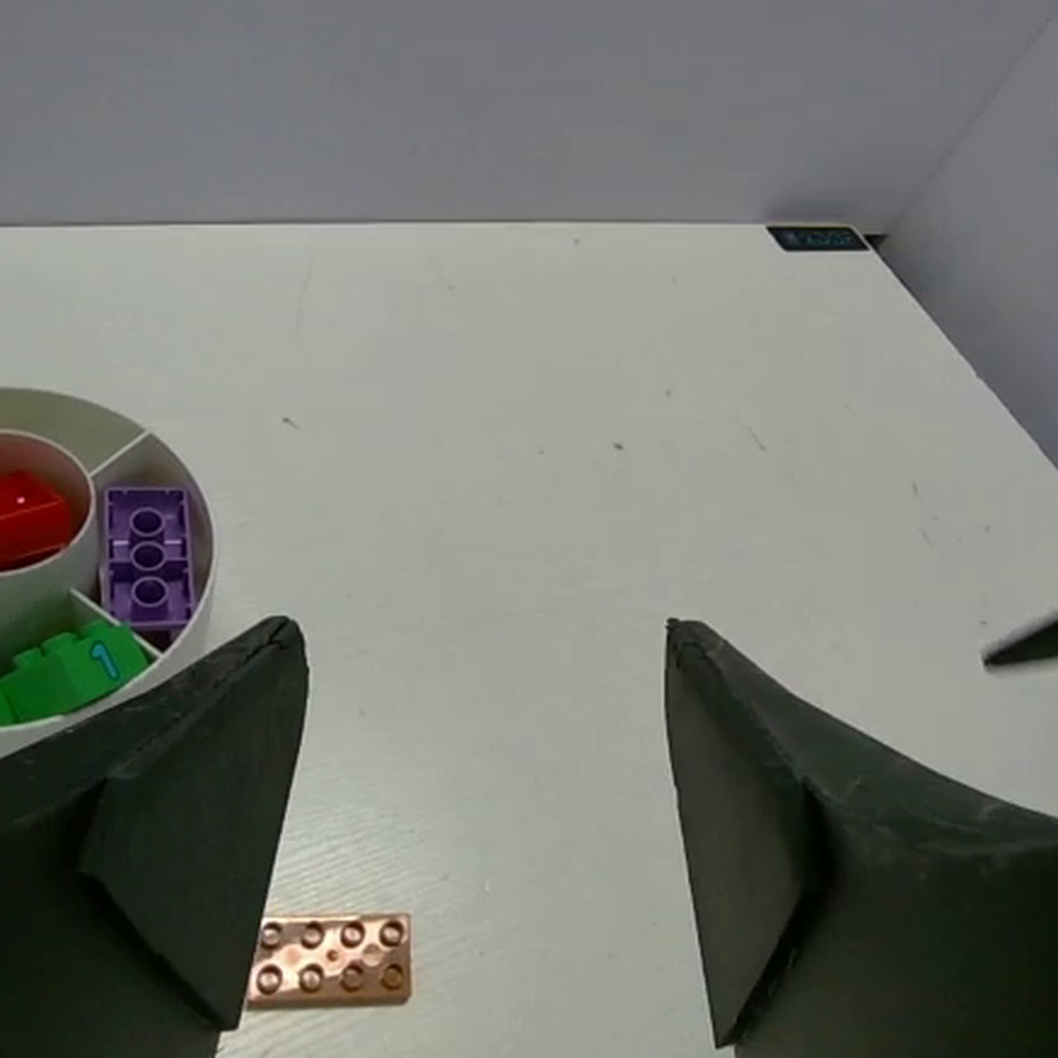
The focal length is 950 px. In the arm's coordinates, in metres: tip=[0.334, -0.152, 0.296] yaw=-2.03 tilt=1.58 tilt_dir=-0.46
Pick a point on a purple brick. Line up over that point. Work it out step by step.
Purple brick: pixel (143, 573)
Spot straight below the gripper: (258, 1034)
Gap right in the image ≈ -0.077 m
Gap up in the image ≈ 0.136 m
Image right, in the arm's axes = (cos(yaw), sin(yaw)) = (cos(-2.03), sin(-2.03)) = (-0.443, -0.896)
Image up, in the arm's axes = (-sin(yaw), cos(yaw)) = (0.896, -0.443)
Move = gap right × image right + gap up × image up = -0.077 × (-0.443, -0.896) + 0.136 × (0.896, -0.443) = (0.156, 0.009) m
New position = tip + move = (0.334, -0.152) + (0.156, 0.009) = (0.490, -0.143) m
Length of the move = √(0.156² + 0.009²) = 0.156 m
Already lined up (within 0.02 m)? 0.156 ≥ 0.02, so no
